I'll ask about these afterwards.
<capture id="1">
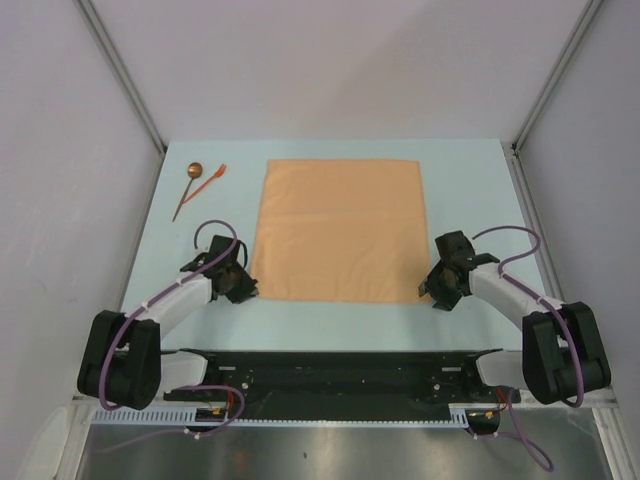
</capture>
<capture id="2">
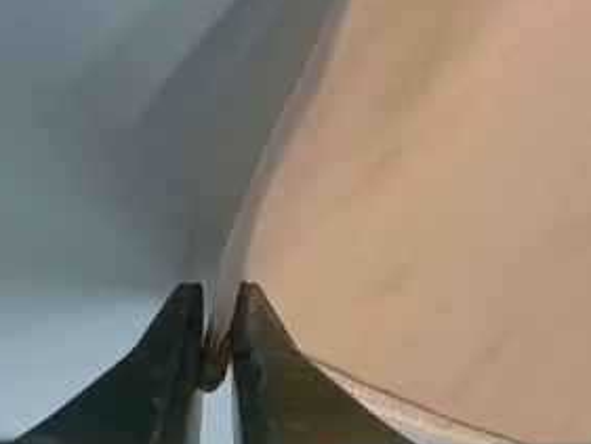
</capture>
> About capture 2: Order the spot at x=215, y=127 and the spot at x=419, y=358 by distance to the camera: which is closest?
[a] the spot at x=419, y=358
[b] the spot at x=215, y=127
b
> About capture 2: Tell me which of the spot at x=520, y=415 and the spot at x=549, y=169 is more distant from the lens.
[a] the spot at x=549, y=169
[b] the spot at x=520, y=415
b
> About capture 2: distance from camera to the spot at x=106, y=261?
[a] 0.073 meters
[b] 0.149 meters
b
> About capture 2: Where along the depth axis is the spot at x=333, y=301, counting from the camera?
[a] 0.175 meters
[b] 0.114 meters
a
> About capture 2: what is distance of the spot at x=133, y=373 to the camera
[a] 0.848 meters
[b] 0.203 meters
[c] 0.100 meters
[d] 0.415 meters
c
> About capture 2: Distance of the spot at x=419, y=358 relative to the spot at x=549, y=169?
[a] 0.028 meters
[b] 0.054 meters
b
